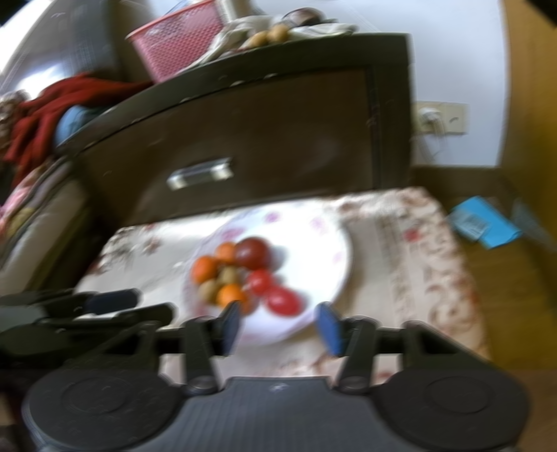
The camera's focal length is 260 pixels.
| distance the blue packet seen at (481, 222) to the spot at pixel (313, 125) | 63.8 cm |
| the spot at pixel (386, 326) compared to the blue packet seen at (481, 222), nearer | the spot at pixel (386, 326) |
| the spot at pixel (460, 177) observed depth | 64.5 cm |
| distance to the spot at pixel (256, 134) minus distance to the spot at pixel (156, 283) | -4.6 cm |
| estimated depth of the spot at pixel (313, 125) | 27.2 cm |
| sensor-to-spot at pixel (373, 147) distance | 27.7 cm |
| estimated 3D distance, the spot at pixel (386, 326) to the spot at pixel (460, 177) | 70.0 cm |
